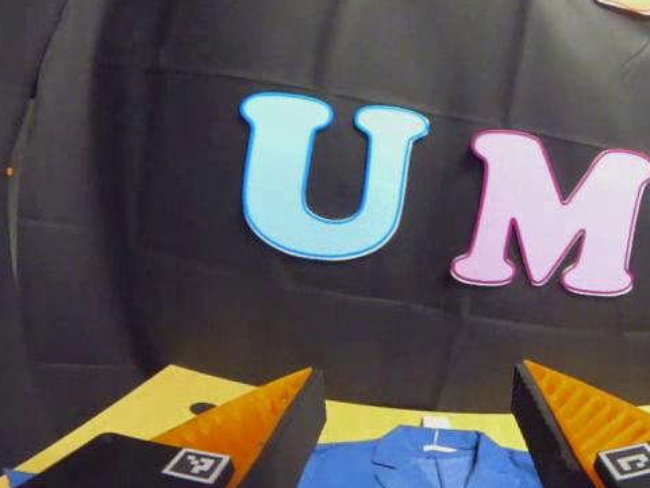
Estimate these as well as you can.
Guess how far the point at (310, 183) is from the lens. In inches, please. Depth: 29.9 in.
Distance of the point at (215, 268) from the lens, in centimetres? 82.6 cm from the camera.
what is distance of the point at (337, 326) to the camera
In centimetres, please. Approximately 82.0 cm.
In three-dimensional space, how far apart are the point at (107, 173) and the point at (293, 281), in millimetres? Roughly 461 mm in a straight line.
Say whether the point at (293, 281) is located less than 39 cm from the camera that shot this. no
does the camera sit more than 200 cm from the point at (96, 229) no
